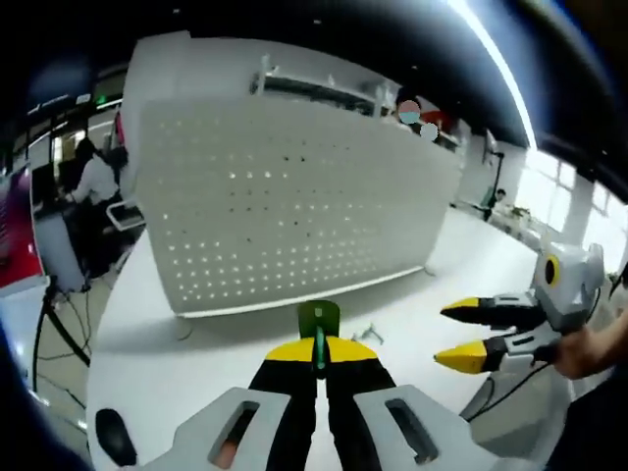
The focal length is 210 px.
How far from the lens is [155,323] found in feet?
0.96

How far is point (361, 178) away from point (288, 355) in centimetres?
33.5

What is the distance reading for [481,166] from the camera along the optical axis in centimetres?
338.1

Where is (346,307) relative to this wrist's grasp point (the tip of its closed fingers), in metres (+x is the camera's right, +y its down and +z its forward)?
(0.067, 0.095, 0.307)

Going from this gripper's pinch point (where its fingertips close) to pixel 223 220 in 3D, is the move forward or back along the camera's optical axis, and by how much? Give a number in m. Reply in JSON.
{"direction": "forward", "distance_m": 0.164}

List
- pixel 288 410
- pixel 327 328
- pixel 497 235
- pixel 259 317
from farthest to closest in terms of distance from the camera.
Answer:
pixel 497 235, pixel 259 317, pixel 327 328, pixel 288 410

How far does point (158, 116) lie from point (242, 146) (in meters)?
0.14

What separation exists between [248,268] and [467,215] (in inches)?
76.17

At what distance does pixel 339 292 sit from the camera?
472 millimetres

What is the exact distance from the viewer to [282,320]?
378 mm

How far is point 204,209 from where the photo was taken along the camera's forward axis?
0.27 m

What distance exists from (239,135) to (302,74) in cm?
280.3

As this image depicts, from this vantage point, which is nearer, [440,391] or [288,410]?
[288,410]

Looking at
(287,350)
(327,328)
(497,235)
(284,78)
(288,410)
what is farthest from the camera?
(284,78)

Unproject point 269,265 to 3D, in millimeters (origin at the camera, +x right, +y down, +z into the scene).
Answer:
(-84, 44, 361)

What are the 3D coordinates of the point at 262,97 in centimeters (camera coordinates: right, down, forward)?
(-7.4, -19.4, 22.9)

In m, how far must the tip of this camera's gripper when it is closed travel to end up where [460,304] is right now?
0.18

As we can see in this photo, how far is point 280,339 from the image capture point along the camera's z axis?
13.24 inches

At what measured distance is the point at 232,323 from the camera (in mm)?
347

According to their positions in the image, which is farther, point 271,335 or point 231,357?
point 271,335

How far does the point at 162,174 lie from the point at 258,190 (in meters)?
0.15

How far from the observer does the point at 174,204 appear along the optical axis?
243 millimetres

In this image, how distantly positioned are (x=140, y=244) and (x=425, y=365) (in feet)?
2.79

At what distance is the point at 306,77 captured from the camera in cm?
217.7

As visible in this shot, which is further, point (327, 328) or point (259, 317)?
point (259, 317)

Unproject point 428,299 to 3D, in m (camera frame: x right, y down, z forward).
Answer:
(0.289, 0.155, 0.474)

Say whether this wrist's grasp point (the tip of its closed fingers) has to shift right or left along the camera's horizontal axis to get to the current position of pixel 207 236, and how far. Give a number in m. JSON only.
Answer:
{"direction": "left", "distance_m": 0.164}
